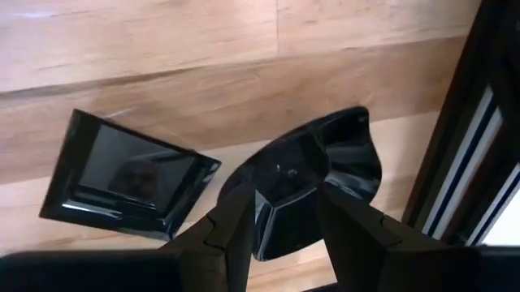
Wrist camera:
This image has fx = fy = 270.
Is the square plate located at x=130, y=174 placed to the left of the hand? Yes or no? yes
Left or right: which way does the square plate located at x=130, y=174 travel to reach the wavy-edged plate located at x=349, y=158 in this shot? right
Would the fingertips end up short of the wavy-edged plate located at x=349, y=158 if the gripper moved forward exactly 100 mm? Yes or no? no
